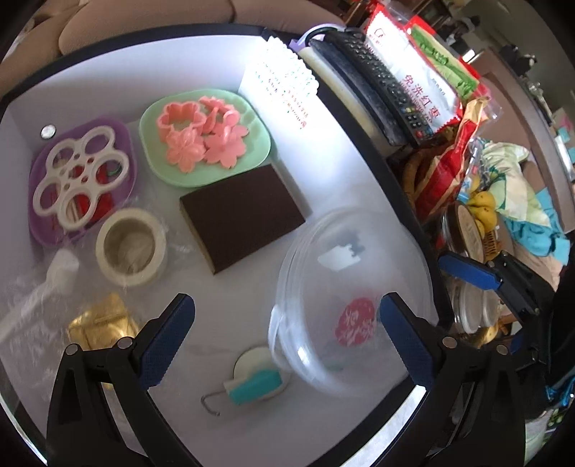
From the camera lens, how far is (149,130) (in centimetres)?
17.2

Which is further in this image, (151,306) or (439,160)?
(439,160)

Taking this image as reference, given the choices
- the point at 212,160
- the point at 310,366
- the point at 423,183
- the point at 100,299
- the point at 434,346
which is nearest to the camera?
the point at 434,346

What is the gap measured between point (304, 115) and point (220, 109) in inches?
3.60

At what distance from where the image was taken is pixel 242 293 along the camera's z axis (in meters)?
0.189

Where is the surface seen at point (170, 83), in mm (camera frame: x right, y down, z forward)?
(-119, -154, 170)

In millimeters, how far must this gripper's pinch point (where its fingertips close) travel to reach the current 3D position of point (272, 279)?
74

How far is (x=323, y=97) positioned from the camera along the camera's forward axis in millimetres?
158

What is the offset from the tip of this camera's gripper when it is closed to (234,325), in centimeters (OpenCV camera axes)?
(-4.3, 4.4, 4.6)

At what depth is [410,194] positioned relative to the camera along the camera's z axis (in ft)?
0.725

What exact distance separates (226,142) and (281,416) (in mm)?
251

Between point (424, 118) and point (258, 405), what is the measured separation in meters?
0.345

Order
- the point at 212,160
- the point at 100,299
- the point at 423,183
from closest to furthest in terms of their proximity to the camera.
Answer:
1. the point at 100,299
2. the point at 212,160
3. the point at 423,183

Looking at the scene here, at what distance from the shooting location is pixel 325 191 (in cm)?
19.9

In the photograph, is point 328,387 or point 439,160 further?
point 439,160

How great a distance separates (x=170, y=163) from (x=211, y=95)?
97 mm

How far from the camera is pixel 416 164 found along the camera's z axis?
0.257 m

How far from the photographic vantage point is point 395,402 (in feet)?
0.306

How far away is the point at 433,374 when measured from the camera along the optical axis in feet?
0.178

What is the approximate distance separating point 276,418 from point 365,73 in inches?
13.54

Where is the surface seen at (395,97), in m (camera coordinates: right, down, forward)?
(0.118, -0.146, 0.188)

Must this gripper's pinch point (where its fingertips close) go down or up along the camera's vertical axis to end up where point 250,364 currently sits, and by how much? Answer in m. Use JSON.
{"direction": "down", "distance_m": 0.079}

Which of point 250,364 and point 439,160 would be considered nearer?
point 250,364

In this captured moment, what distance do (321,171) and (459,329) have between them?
253mm

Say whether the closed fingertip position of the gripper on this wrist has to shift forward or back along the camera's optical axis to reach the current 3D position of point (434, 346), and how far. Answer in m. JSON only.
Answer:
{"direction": "back", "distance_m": 0.068}

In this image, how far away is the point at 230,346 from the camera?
0.169 meters

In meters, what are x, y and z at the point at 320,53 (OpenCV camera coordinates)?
(0.040, -0.208, 0.195)
